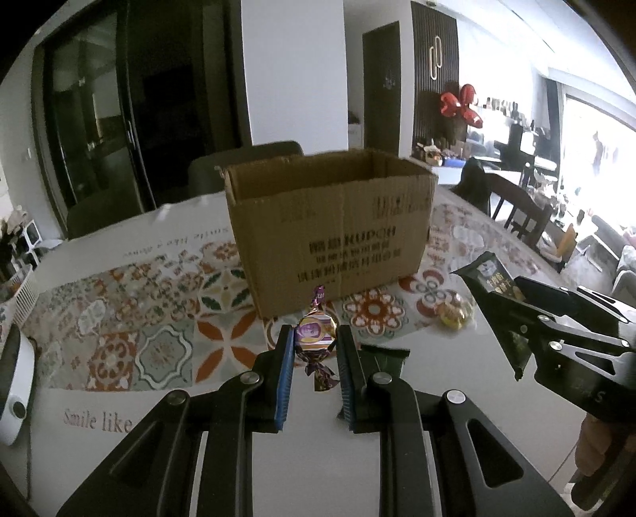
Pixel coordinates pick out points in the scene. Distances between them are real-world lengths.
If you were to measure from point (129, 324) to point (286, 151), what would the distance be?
2.078ft

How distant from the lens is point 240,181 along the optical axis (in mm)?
307

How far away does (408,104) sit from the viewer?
81.60 inches

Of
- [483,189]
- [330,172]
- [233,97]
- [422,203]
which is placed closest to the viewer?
[422,203]

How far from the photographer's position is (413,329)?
0.265 meters

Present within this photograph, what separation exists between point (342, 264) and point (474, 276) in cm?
15.0

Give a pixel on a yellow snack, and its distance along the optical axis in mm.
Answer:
[455,314], 254 mm

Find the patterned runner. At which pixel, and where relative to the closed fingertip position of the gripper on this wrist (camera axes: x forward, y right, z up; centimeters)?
(159, 318), offset (15.9, -21.9, -3.4)

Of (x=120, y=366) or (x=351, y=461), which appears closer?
(x=351, y=461)

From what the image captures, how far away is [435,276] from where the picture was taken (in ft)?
1.093

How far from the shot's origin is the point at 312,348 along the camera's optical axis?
0.109m

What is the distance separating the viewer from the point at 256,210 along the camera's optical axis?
7.78 inches

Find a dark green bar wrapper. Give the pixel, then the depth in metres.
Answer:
[384,356], 0.229 metres

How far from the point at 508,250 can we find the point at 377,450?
44.3 centimetres

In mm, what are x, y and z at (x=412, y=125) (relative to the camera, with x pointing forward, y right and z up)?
(2159, 1047, 1570)

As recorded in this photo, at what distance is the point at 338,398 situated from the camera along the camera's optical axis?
20.8cm

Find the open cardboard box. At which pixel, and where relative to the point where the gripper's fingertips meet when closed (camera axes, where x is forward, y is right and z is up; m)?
[334, 231], offset (0.107, 0.019, 0.073)

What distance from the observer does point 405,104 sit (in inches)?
83.27

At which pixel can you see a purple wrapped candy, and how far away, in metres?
[314, 338], 0.113 metres

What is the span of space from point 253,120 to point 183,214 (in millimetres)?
913

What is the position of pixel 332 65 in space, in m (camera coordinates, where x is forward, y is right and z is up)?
(1.049, 0.098, 1.189)

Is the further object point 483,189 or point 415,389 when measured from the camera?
point 483,189
